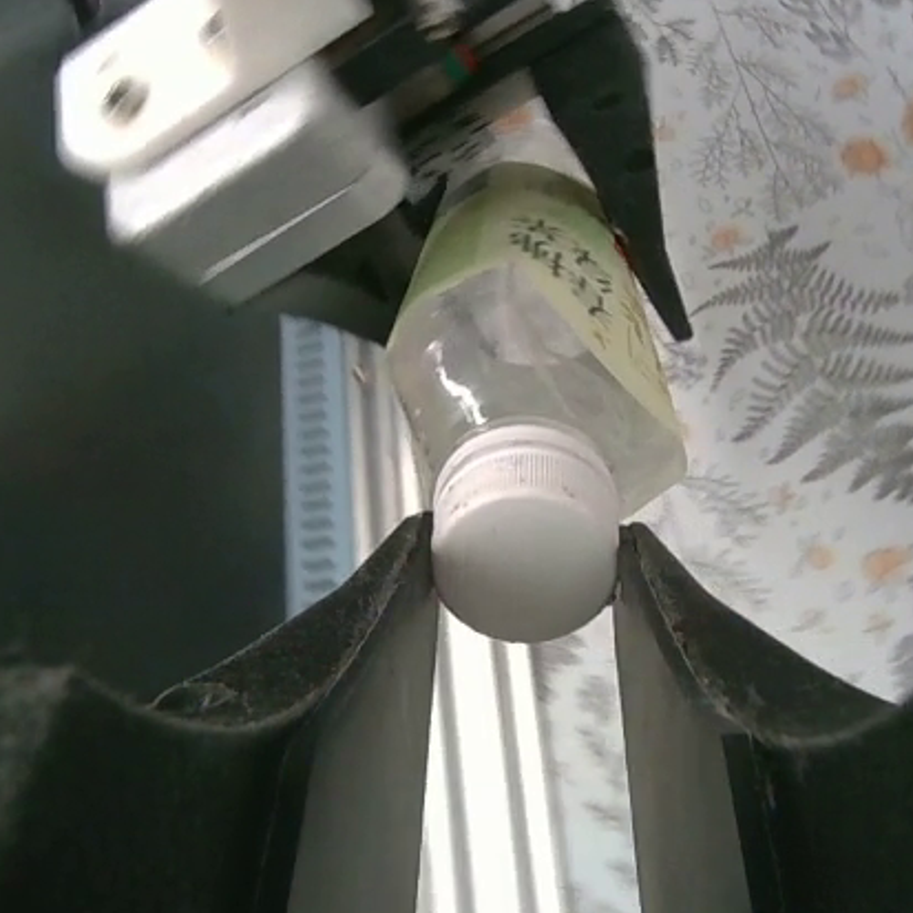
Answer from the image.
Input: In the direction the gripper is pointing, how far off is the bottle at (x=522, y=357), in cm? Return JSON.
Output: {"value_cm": 2.8}
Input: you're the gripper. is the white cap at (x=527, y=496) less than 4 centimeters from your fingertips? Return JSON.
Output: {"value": true}
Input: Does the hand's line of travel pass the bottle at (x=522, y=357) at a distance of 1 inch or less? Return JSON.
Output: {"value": true}
